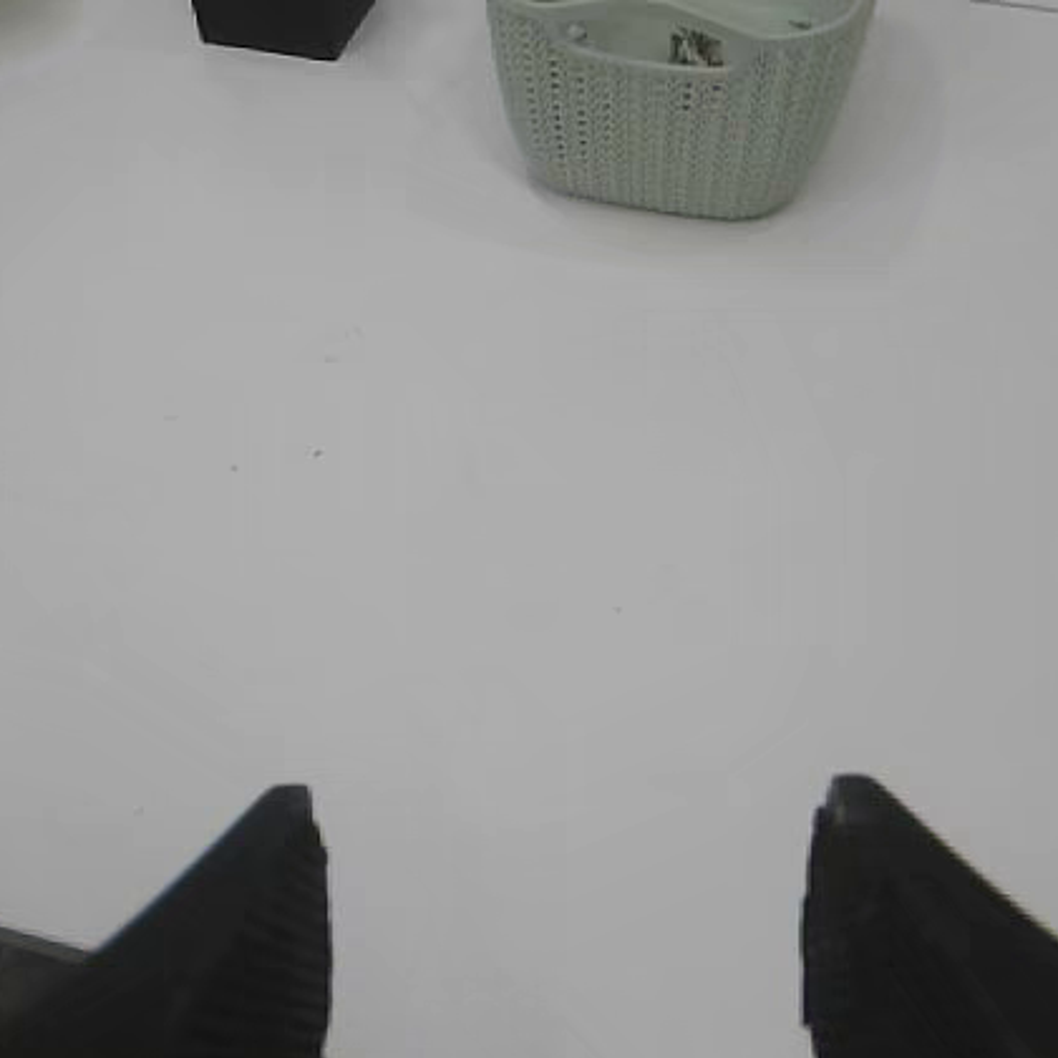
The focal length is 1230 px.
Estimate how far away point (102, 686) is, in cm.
39.1
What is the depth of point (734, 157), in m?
0.50
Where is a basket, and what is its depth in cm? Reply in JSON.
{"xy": [681, 107], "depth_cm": 47.9}
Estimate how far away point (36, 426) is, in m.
0.46
